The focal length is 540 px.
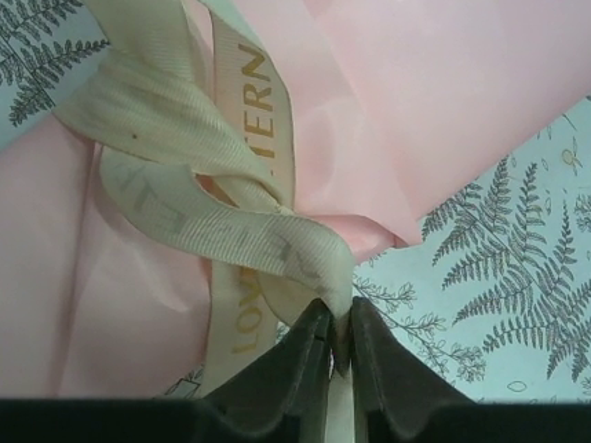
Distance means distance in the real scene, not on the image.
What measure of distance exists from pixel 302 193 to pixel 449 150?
2.47 inches

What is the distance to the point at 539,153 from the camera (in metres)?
0.287

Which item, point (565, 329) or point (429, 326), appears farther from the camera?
point (565, 329)

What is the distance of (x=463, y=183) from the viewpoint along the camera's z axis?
0.685 ft

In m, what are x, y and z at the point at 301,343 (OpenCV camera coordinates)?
(0.001, 0.024, 0.105)

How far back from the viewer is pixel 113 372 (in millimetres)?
155

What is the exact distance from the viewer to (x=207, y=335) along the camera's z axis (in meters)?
0.163

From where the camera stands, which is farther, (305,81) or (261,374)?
(305,81)

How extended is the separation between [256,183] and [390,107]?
0.062 metres

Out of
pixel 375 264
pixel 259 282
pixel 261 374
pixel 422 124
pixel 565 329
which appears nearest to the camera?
pixel 261 374

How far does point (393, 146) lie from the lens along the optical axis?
0.186 metres

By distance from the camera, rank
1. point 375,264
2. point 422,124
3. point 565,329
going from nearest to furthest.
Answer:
1. point 422,124
2. point 375,264
3. point 565,329

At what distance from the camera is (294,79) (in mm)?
166

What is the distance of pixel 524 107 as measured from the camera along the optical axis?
207 mm

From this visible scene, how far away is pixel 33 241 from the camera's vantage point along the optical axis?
0.154 meters

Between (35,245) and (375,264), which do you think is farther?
(375,264)

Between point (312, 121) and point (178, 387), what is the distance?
109mm

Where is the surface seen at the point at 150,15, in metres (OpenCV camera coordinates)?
(-0.036, -0.051, 0.139)

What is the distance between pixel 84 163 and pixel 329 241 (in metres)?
0.076

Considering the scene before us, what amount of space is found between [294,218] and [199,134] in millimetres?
36

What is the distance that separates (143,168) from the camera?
0.470 ft

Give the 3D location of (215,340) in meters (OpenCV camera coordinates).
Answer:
(-0.023, 0.035, 0.159)

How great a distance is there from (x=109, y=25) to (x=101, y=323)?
79 mm
